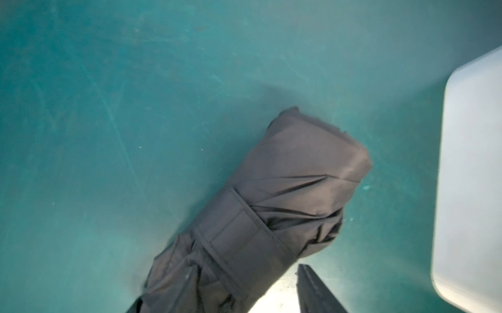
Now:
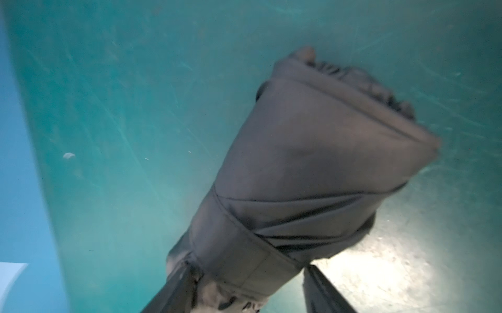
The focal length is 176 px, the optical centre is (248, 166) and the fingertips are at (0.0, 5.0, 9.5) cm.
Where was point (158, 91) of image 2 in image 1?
[180, 87]
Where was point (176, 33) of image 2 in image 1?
[214, 51]
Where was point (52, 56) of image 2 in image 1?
out of view
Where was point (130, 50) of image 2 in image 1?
[156, 43]
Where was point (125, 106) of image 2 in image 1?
[128, 88]
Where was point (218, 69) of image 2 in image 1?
[246, 91]
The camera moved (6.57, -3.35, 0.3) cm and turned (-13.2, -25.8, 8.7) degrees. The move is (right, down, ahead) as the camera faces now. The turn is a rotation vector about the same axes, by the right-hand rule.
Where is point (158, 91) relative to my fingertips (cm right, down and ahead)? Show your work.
In image 1: (180, 87)
Lens distortion: small
Without the rotation = (180, 87) rotated by (13.2, 25.8, -8.7) degrees = (245, 48)
Parallax in x = 245 - 158 = 87 px
Pixels from centre = 245 - 248 = -3 px
Depth = (focal length * move right - pixels from centre * move ahead) / parallax = (176 * 6.57 - (-3) * 0.3) / 87 = (1156.32 - (-0.9)) / 87 = 1157.22 / 87 = 13.3 cm
Right of the camera ~ -6.8 cm
Down from the camera ~ -5.4 cm
Offset = (right, down, depth) - fingertips = (-6.8, -5.4, 13.3) - (0.0, 5.0, 9.5) = (-6.8, -10.4, 3.8) cm
Between the fingers? no
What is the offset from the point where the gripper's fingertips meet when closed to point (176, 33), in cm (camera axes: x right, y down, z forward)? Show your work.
In image 1: (214, 51)
Lens distortion: small
Without the rotation = (214, 51) rotated by (13.2, 25.8, -8.7) degrees = (272, -15)
Parallax in x = 272 - 176 = 96 px
Pixels from centre = 272 - 248 = 24 px
Depth = (focal length * move right - pixels from centre * move ahead) / parallax = (176 * 6.57 - 24 * 0.3) / 96 = (1156.32 - 7.2) / 96 = 1149.12 / 96 = 12.0 cm
Right of the camera ~ -4.9 cm
Down from the camera ~ -8.6 cm
Offset = (right, down, depth) - fingertips = (-4.9, -8.6, 12.0) - (0.0, 5.0, 9.5) = (-4.9, -13.6, 2.5) cm
Between the fingers? no
